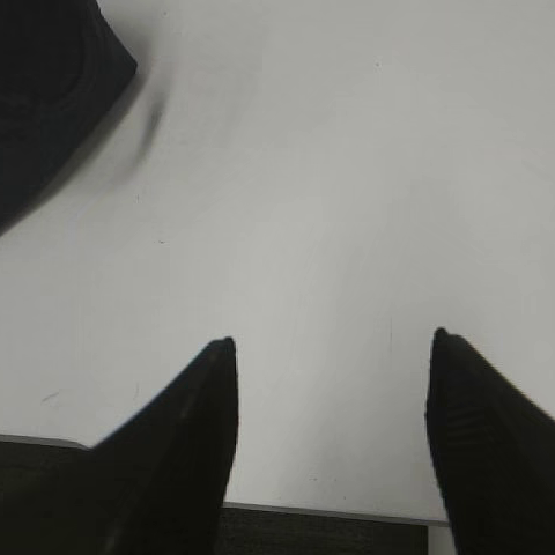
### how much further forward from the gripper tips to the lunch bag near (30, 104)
The forward offset of the lunch bag near (30, 104) from the gripper's fingertips along the gripper's pointing direction is 11 inches.

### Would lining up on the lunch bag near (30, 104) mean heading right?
no

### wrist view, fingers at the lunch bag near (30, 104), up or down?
For the jaws to point directly at the lunch bag near (30, 104), the camera frame direction is up.

